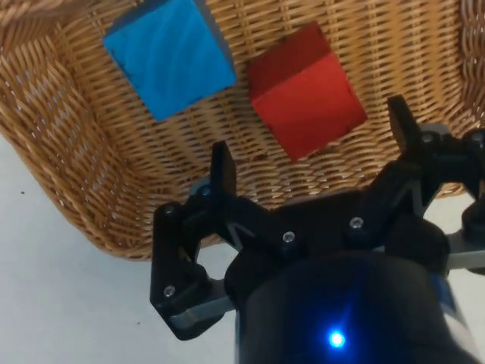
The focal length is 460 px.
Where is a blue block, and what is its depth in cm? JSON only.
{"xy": [169, 55], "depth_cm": 23.6}
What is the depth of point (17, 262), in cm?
40.9
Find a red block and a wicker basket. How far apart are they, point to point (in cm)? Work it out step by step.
Red block: at (306, 92), depth ≈ 24.6 cm
Wicker basket: at (68, 152), depth ≈ 28.6 cm
Difference across the image ≈ 14.4 cm
Depth difference = 28.6 − 24.6 = 4.0 cm
Distance = √(difference across the image² + depth difference²) = √(14.4² + 4.0²) = 14.9 cm
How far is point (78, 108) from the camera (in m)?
0.292
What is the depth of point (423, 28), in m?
0.282
